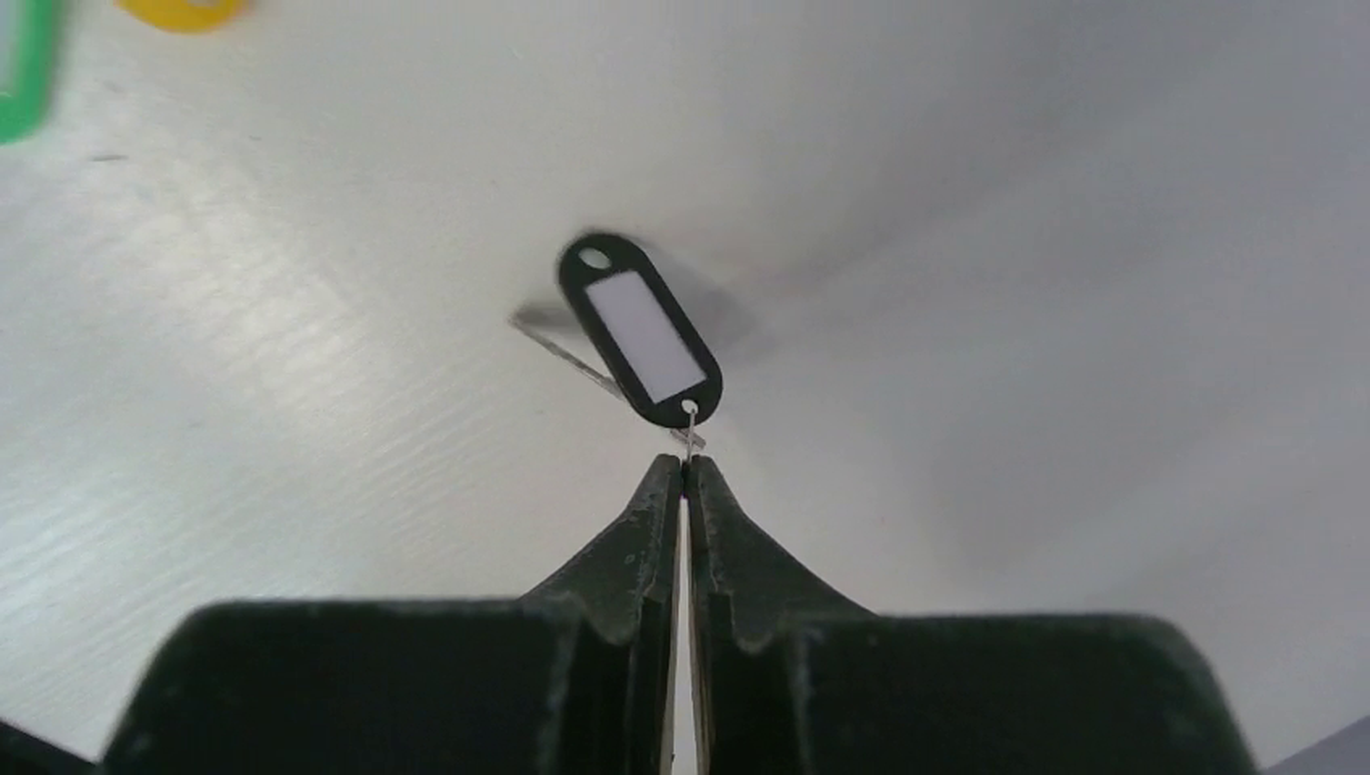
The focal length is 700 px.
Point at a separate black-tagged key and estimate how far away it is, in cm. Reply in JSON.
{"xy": [640, 330], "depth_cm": 15.7}
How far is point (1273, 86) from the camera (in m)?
0.181
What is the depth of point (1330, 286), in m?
0.221
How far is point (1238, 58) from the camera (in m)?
0.174
